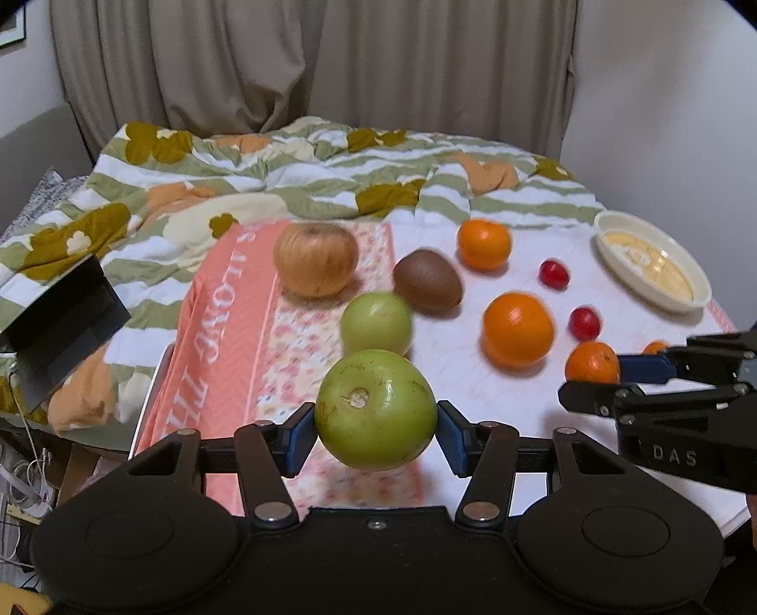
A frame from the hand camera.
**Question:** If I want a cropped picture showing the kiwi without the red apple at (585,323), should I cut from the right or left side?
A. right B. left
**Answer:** A

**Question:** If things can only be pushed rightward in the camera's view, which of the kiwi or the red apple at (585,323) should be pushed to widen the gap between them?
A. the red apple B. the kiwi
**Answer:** A

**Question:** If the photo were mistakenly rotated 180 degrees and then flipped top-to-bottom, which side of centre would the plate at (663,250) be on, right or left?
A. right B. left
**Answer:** B

